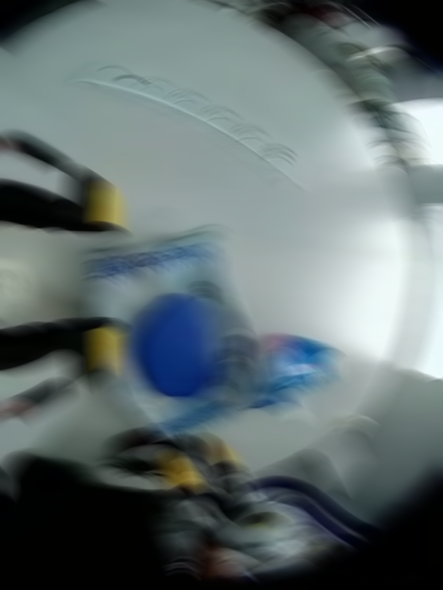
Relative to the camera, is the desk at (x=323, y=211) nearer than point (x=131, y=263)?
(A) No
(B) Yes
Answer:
A
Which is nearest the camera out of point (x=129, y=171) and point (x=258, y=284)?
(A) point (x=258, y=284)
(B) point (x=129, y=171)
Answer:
B
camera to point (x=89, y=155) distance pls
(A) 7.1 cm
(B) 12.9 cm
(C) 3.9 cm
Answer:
B
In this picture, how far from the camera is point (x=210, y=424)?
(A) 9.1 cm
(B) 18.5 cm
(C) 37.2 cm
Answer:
B
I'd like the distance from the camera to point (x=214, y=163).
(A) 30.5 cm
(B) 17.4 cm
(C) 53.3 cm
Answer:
B
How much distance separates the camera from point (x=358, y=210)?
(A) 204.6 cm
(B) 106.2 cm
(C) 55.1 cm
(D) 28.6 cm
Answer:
D
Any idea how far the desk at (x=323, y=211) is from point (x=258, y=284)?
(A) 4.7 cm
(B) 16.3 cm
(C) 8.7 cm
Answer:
B
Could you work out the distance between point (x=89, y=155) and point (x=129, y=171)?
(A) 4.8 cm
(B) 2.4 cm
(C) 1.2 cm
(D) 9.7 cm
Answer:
A
